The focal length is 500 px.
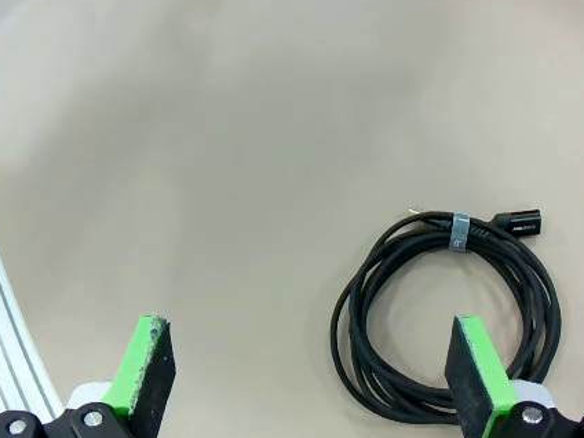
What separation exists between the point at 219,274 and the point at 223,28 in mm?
246

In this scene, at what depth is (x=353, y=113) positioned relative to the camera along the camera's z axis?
38.1 cm

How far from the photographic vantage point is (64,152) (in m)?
0.435

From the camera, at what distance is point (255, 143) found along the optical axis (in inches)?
15.31

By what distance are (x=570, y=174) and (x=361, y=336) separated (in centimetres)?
19.3

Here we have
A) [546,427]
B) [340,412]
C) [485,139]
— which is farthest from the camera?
[485,139]

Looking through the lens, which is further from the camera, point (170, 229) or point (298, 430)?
point (170, 229)

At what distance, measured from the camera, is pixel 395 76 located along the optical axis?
387 millimetres

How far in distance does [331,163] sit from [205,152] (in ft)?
0.341

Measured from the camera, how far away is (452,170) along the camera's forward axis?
0.344m

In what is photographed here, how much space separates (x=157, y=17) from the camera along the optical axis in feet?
1.588

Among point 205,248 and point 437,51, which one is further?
point 437,51

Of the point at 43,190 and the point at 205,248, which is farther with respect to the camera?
the point at 43,190

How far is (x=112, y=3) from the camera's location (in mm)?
516

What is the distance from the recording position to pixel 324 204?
0.355 m

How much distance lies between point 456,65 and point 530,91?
6.5cm

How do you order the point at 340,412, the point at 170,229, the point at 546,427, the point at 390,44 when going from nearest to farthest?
the point at 546,427 → the point at 340,412 → the point at 170,229 → the point at 390,44

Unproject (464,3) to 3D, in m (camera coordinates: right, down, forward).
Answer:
(0.157, -0.195, 0.404)

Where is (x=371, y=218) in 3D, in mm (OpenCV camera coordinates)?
(55, 0, 343)

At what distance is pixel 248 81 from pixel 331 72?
7.2 centimetres

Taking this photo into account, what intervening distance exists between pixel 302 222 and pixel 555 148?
0.648 ft

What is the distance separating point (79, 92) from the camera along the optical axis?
1.523 feet

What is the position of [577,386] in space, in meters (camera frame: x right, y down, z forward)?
(0.179, 0.107, 0.266)
